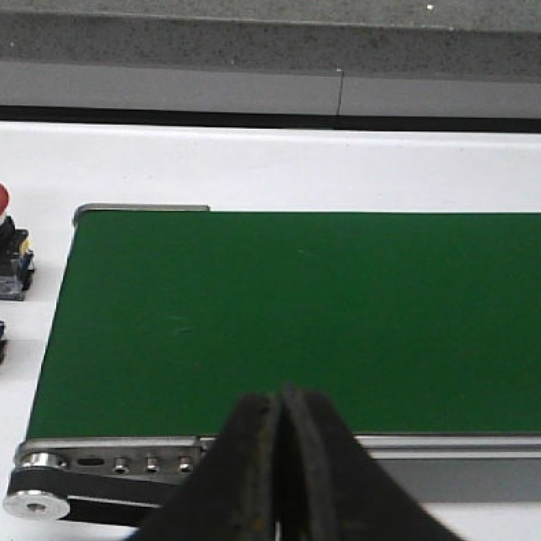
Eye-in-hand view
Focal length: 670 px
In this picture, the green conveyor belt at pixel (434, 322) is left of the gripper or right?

right

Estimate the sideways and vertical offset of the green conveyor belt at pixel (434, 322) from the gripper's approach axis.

8.7 centimeters to the right, 7.1 centimeters down

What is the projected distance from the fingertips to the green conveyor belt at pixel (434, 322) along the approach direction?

22.7 centimeters

